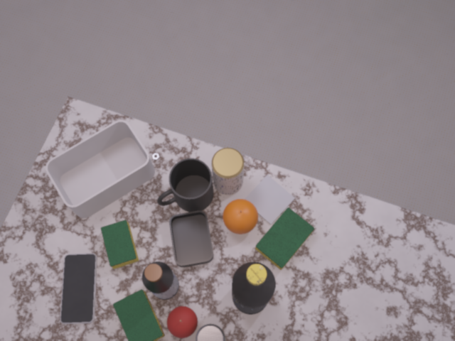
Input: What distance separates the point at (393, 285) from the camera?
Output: 1103 mm.
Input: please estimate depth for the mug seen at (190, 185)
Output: 1175 mm.
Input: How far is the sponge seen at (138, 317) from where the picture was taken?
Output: 1048 mm.
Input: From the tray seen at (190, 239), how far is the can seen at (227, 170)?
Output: 182 mm.
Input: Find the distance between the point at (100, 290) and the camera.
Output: 1105 mm.
